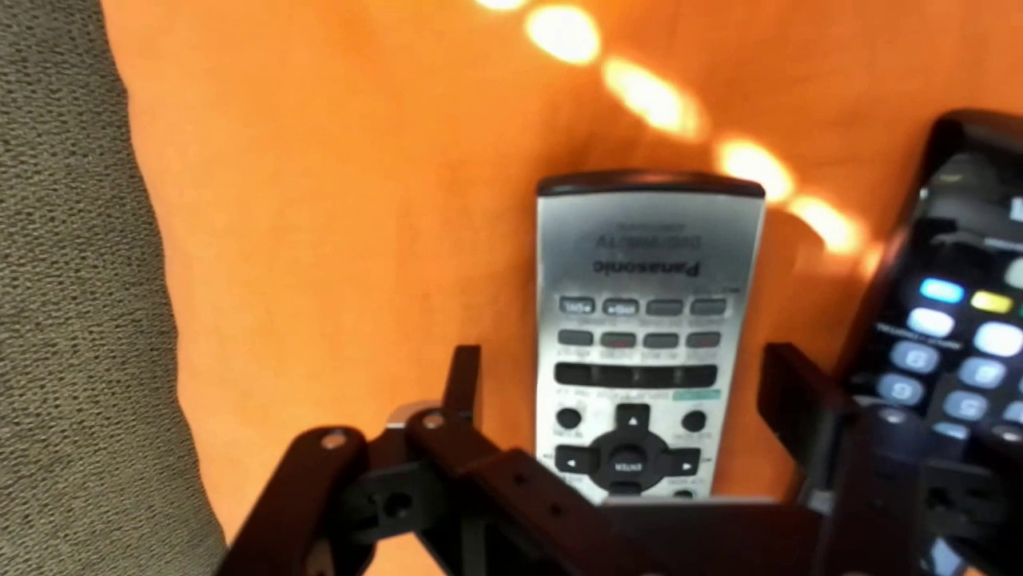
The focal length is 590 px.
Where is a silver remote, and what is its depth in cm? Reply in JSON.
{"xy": [643, 319], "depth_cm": 13.7}
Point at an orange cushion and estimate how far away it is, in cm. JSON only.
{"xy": [336, 264], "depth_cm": 15.8}
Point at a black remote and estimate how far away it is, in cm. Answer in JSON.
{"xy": [946, 319], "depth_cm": 14.0}
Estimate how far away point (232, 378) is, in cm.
18.3
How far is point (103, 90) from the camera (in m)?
0.238
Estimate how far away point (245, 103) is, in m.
0.153
